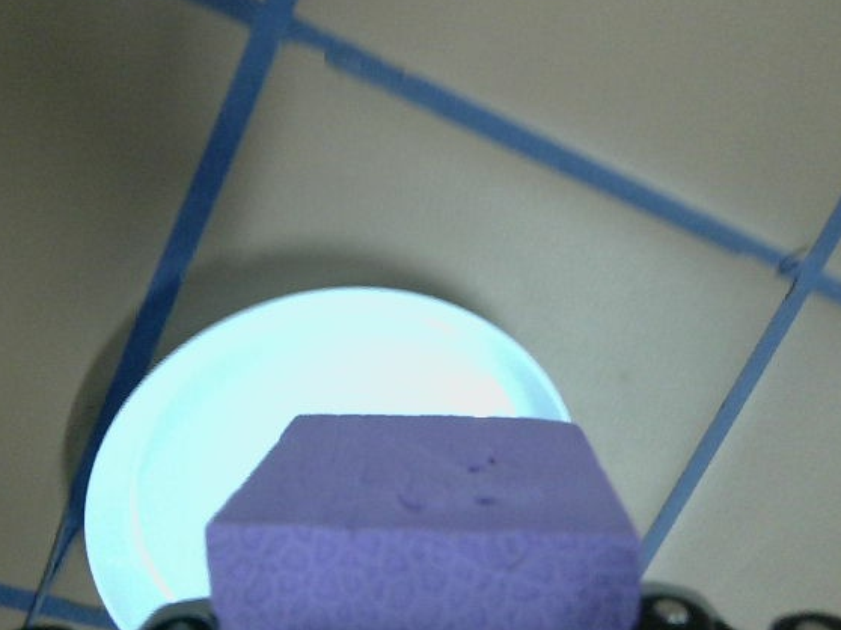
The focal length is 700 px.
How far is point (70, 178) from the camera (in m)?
0.251
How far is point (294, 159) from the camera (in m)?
0.257
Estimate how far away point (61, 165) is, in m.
0.249
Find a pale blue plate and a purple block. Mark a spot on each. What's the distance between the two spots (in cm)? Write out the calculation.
Pale blue plate: pixel (237, 431), depth ≈ 28.2 cm
Purple block: pixel (424, 543), depth ≈ 10.7 cm
Difference across the image ≈ 6.6 cm
Depth difference = 28.2 − 10.7 = 17.5 cm
Total distance = √(difference across the image² + depth difference²) = √(6.6² + 17.5²) = 18.7 cm
